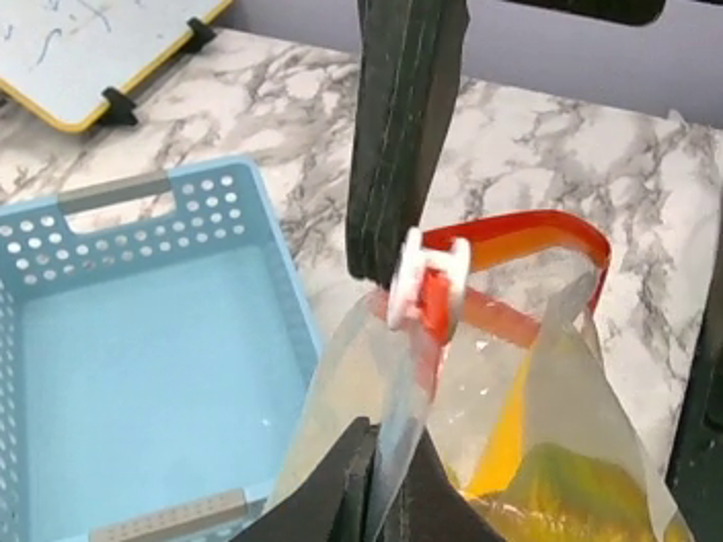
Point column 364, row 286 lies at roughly 633 mm from the camera.
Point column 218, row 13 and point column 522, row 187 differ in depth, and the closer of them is point column 522, row 187.
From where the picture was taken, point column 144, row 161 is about 770 mm away.
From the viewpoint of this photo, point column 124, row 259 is 618 mm away.
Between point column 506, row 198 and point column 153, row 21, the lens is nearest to point column 506, row 198.
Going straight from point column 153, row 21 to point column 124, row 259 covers 356 mm.
